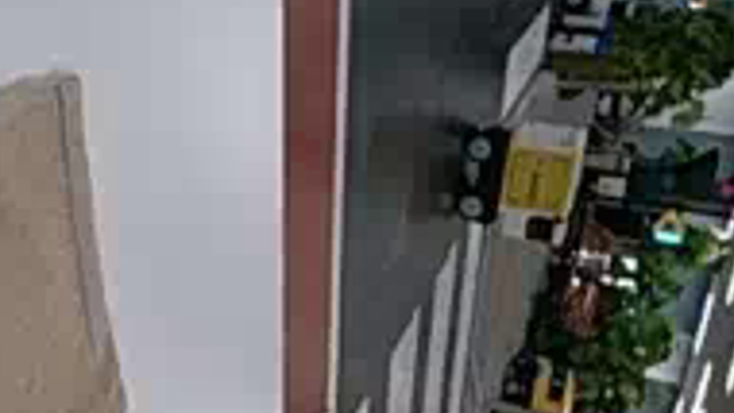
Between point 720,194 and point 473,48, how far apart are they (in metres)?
2.260

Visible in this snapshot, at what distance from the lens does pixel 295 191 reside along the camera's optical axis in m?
3.009

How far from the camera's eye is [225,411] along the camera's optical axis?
544 millimetres

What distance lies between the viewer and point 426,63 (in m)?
4.457

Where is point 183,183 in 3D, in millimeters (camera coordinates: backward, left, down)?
(-444, 99, -13)

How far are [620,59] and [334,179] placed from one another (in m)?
6.149

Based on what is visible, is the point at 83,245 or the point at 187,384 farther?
the point at 187,384

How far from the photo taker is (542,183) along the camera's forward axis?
5.505m

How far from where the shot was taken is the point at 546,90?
27.857ft

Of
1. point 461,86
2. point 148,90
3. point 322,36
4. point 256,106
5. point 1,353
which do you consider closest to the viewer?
point 1,353

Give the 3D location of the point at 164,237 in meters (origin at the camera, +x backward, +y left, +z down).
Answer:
(-0.433, 0.107, 0.016)

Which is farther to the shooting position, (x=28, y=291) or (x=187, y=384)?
(x=187, y=384)

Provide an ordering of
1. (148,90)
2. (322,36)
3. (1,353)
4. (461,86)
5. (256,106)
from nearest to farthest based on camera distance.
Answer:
(1,353) → (148,90) → (256,106) → (322,36) → (461,86)

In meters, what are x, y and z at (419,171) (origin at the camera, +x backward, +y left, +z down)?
(-4.697, -0.255, -0.180)

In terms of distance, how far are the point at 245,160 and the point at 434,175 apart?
14.967 ft

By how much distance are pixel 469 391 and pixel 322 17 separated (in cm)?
525.4

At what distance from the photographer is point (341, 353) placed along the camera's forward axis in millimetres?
3865

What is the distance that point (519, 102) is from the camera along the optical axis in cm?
748.9

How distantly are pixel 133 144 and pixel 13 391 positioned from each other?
0.451 feet

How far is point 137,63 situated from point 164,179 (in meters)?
0.066

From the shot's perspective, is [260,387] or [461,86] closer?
[260,387]

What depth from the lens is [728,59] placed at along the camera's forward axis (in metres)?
9.162

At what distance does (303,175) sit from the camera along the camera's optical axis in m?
3.042
